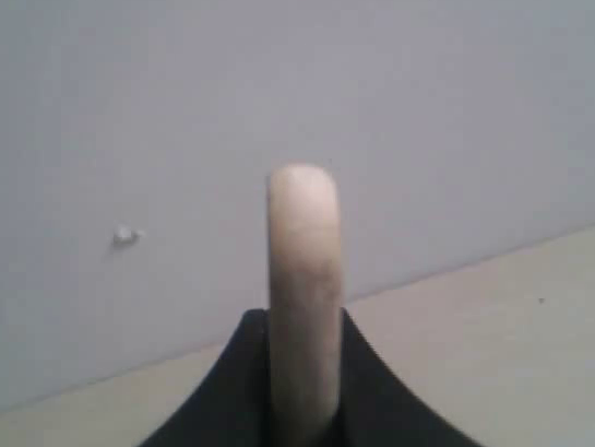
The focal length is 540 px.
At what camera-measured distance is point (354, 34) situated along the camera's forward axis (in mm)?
348

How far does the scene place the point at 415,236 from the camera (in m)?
0.419

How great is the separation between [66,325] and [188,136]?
216 mm

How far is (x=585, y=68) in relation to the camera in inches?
13.95

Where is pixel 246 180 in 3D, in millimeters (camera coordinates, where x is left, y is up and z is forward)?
(39, 32, 402)

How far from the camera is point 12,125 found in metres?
0.387

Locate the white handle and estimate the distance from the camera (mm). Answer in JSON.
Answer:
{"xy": [305, 274], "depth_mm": 78}

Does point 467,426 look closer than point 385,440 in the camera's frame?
No

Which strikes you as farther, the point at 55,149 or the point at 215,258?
the point at 215,258

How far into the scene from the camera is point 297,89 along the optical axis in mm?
366

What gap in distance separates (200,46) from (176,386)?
10.67 inches

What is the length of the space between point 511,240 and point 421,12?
0.187 meters

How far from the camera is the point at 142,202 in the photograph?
41.4 cm

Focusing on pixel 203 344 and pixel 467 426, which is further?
pixel 203 344

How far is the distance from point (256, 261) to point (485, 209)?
181mm

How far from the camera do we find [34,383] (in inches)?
20.09

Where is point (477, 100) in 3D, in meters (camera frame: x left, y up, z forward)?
(-0.122, 0.084, 0.366)

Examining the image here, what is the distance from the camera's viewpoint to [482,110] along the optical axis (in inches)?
14.56
